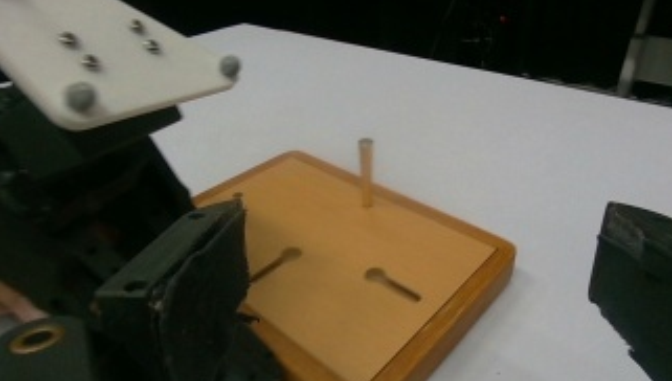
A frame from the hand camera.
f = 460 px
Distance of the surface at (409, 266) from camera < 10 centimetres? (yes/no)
no
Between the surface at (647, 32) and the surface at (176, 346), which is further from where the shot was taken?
the surface at (647, 32)
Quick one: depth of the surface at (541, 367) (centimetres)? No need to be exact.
~19 centimetres
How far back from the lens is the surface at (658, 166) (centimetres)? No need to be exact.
~32 centimetres
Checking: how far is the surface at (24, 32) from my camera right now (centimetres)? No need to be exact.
~11 centimetres
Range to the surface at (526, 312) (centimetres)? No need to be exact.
~21 centimetres
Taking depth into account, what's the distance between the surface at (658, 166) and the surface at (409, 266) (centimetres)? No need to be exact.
~23 centimetres
